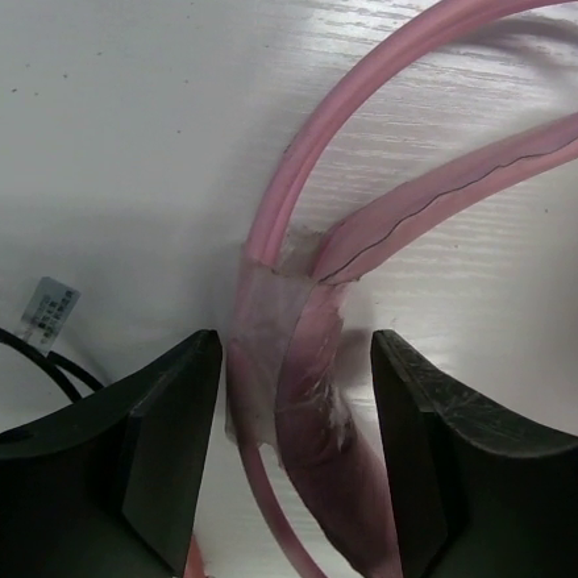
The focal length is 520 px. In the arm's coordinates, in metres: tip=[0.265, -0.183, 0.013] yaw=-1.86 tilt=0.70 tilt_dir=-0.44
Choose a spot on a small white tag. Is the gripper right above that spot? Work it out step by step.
Small white tag: pixel (53, 302)
Going straight down, the gripper lands at: (293, 339)
Error right in the picture ≈ -0.066 m
Error up in the picture ≈ 0.013 m
Picture right, in the arm's axes = (cos(yaw), sin(yaw)) = (cos(-1.86), sin(-1.86)) = (-0.285, -0.958)
Picture up, in the arm's axes = (-sin(yaw), cos(yaw)) = (0.958, -0.285)
Move = error right × picture right + error up × picture up = -0.066 × (-0.285, -0.958) + 0.013 × (0.958, -0.285) = (0.031, 0.060) m
Target = tip + move = (0.265, -0.183) + (0.031, 0.060) = (0.296, -0.123) m
Length of the move = √(0.031² + 0.060²) = 0.068 m
Lined up (within 0.02 m)? 0.068 ≥ 0.02, so no
